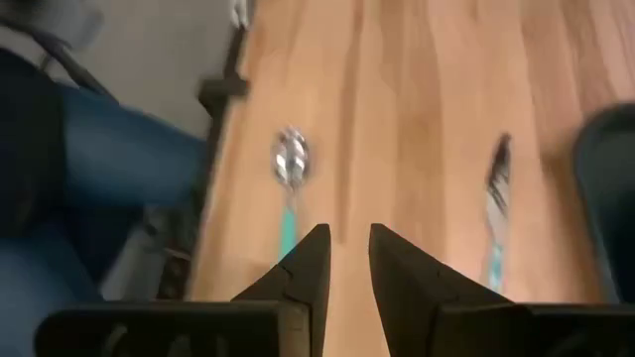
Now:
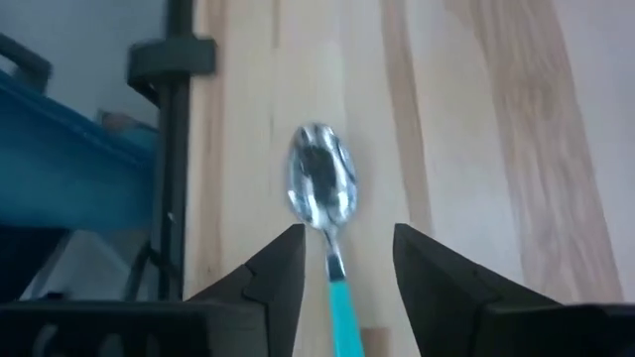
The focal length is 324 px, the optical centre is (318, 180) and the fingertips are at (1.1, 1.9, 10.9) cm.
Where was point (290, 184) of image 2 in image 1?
[275, 154]
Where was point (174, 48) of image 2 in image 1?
[226, 82]
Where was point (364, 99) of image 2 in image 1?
[324, 118]
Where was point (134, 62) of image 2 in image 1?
[203, 89]
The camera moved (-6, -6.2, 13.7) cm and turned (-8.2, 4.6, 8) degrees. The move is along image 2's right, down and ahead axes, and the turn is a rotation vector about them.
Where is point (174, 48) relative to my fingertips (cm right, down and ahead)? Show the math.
In image 1: (226, 82)
Lens distortion: small
Corrected for the turn = (226, 82) rotated by (8.2, -4.6, -8) degrees = (174, 42)
Parallax in y = 42 - 48 = -6 px, too small to triangulate
Estimated depth ~ 20.8 cm
Right of the camera ~ -9.4 cm
Down from the camera ~ -8.6 cm
Offset = (right, down, depth) - fingertips = (-9.4, -8.6, 20.8) - (1.1, 1.9, 10.9) = (-10.5, -10.5, 9.9) cm
Between the fingers? no
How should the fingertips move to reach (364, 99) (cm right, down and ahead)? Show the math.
In image 1: (324, 118)
Lens distortion: small
Corrected for the turn = (324, 118) rotated by (8.2, -4.6, -8) degrees = (285, 70)
Parallax in x = 285 - 364 = -79 px
Pixels from centre = 285 - 318 = -33 px
Depth = (focal length * move right - pixels from centre * move ahead) / parallax = (324 * (-6) - (-33) * 13.7) / (-79) = (-1944 - (-452.1)) / (-79) = -1491.9 / (-79) = 18.9 cm
Right of the camera = (x - centre x) * depth / focal length = (364 - 318) * 18.9 / 324 = 2.7 cm
Down from the camera = (y - centre y) * depth / focal length = (99 - 180) * 18.9 / 324 = -4.7 cm
Offset = (right, down, depth) - fingertips = (2.7, -4.7, 18.9) - (1.1, 1.9, 10.9) = (1.6, -6.6, 8.0) cm
Between the fingers? no
